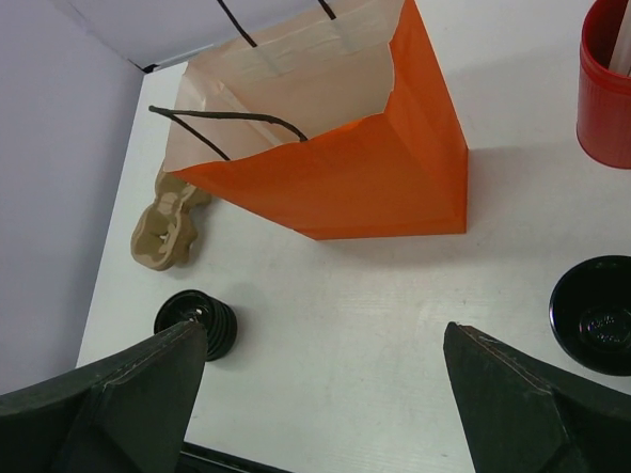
**What lateral correction lines the TCP up with the bag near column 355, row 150? A rough figure will do.**
right: 1 inch

**Along the gripper's pointing direction, how far is the fingertip plane from the bag? A rough figure will do.**
7 inches

